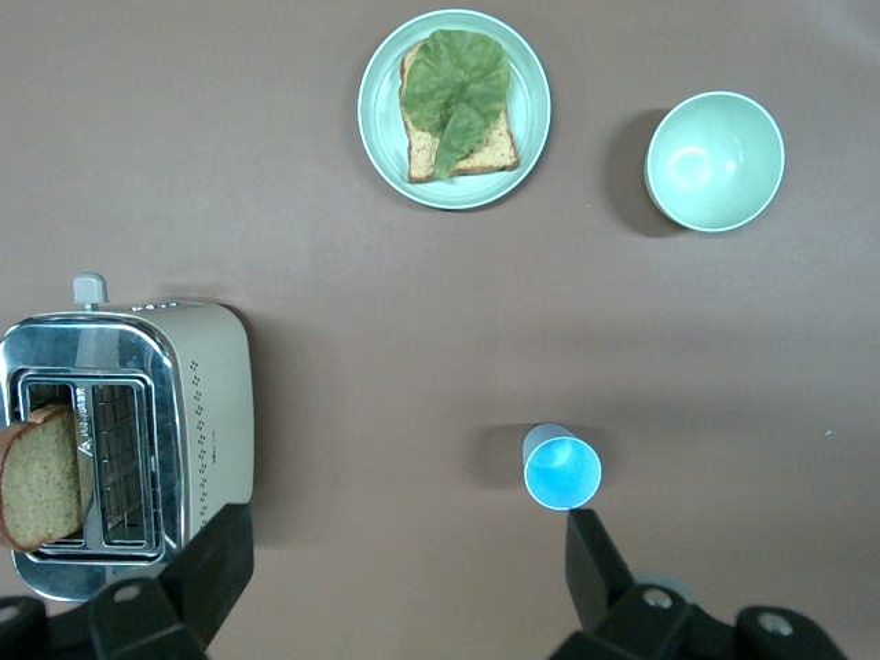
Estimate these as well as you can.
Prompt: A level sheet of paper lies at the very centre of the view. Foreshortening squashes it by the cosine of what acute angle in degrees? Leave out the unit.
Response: 7

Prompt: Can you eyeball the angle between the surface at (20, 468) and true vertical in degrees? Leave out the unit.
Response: 6

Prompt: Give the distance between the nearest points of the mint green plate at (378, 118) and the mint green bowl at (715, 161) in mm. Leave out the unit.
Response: 100

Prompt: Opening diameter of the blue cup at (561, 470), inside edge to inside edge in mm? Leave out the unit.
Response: 66

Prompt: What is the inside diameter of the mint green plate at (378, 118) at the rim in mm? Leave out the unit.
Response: 187

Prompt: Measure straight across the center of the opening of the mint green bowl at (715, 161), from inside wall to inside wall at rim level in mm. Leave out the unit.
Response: 123

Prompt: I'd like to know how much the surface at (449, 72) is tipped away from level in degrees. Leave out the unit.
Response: 7

